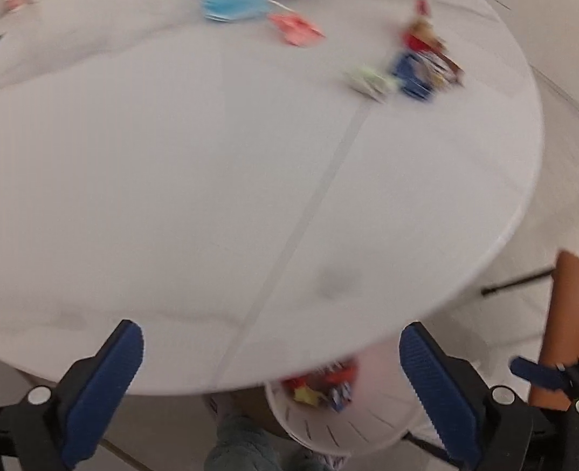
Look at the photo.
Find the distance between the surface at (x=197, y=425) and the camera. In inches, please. 33.1 inches.
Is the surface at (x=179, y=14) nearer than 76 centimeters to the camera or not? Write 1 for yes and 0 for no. 1
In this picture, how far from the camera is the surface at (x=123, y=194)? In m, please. 0.265 meters.
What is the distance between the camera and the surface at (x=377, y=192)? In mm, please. 288 millimeters.
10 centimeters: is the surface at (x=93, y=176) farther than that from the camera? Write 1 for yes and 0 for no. 1
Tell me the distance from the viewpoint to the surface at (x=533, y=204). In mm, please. 1254 millimeters.
